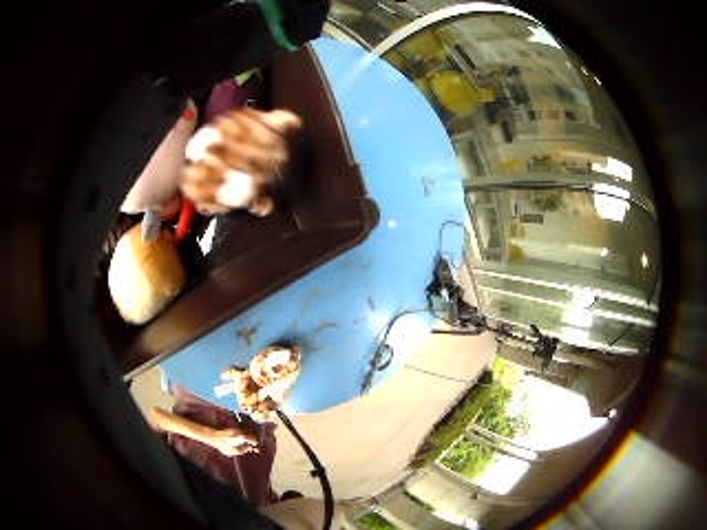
estimated depth of the surface at 409,221 (cm): 43.2
lens-to-surface at 507,239 distance (cm): 120.9
farther target (the surface at 502,230, the surface at 401,129): surface at 502,230
the surface at 210,259–the surface at 401,129 distance (cm): 51.9
distance from camera to the surface at 323,391 (cm): 35.5
estimated depth of the surface at 210,259 (cm): 19.2
depth of the surface at 281,343 (cm): 28.4
d(the surface at 323,391, the surface at 409,221) (cm): 51.1
